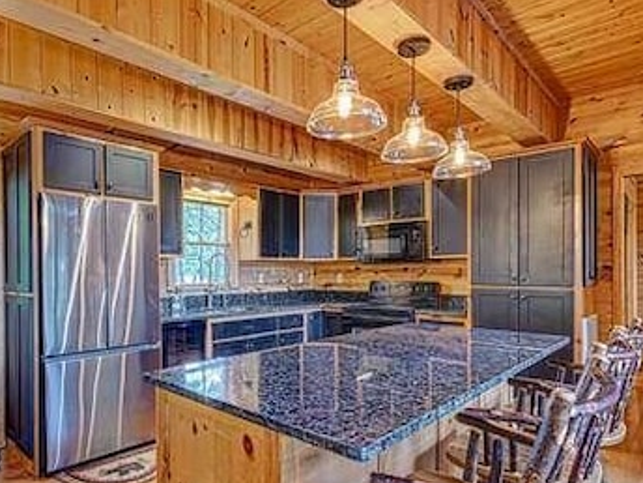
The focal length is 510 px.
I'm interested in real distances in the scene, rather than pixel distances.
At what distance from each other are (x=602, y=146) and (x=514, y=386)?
2860 millimetres

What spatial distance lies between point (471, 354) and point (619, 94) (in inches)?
128

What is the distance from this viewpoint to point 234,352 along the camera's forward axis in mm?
4228

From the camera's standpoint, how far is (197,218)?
16.1 feet

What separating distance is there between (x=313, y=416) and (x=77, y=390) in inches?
91.1

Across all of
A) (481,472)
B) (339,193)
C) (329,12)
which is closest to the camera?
(481,472)

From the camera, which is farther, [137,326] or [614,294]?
[614,294]

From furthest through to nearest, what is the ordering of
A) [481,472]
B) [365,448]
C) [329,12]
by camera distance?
[329,12] → [481,472] → [365,448]

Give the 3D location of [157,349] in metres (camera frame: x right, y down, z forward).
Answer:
(-1.21, 0.79, 3.51)

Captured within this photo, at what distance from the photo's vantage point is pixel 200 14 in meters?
2.53

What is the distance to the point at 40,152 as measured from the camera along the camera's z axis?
291 centimetres

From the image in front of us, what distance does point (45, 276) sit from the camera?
287 cm

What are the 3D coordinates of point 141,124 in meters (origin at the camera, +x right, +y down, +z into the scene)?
(-1.18, -0.75, 3.20)

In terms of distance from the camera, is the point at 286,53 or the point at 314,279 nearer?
the point at 286,53

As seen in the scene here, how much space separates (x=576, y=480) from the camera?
4.38 ft

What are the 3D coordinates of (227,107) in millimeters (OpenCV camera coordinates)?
(-748, -1014, 3893)

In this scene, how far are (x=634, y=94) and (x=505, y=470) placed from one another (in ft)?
12.2

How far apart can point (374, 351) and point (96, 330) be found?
1.88 m

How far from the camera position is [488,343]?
8.73 ft

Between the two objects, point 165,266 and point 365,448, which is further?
point 165,266

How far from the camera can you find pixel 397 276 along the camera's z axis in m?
5.75

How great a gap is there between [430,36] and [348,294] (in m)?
3.85

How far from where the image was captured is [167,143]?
398 cm
